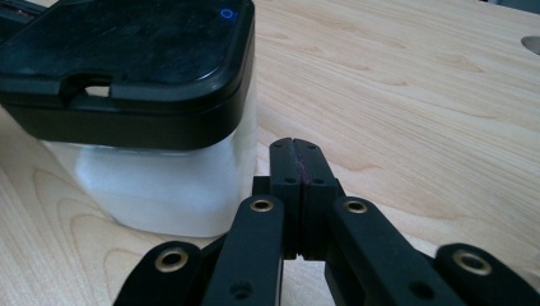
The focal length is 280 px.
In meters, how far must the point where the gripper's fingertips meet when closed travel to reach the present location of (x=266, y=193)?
0.028

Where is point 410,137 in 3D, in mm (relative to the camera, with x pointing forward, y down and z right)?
(182, -10, 93)

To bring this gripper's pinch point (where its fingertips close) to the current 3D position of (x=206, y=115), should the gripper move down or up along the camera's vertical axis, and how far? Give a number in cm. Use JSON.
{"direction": "up", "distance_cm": 1.7}

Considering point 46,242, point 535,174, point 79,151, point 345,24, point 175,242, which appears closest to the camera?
point 175,242

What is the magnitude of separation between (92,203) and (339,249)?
0.439ft

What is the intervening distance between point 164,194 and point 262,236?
60 mm

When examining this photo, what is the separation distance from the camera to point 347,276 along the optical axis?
0.067 metres

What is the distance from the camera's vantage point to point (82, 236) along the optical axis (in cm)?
13.3

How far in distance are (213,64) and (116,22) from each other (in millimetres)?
43

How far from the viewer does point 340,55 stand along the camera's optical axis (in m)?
0.247

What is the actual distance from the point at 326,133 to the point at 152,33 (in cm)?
12.4

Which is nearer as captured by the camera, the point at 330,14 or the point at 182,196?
the point at 182,196

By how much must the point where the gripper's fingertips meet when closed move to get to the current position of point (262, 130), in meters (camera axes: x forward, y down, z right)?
(0.070, -0.021, -0.013)

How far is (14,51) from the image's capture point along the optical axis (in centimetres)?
7.9

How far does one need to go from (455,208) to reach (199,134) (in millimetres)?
143

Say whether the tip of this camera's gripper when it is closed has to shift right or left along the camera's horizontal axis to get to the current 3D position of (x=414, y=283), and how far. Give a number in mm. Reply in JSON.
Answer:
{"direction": "right", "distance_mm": 17}

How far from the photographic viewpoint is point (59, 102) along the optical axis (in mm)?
71

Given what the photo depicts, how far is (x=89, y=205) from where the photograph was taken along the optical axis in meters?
0.144

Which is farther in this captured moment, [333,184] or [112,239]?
[112,239]

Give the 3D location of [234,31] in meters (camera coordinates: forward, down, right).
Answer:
(0.090, -0.040, -0.011)

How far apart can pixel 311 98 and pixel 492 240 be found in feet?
0.442

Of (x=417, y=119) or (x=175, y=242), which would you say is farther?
(x=417, y=119)

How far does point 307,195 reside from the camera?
7.8 centimetres

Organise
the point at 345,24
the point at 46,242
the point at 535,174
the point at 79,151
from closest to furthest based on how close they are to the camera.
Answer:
the point at 79,151, the point at 46,242, the point at 535,174, the point at 345,24

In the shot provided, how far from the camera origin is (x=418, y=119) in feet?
0.636

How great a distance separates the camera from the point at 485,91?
0.218 meters

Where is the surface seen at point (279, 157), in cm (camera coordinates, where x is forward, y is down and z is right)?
(9.4, 0.2, 0.3)
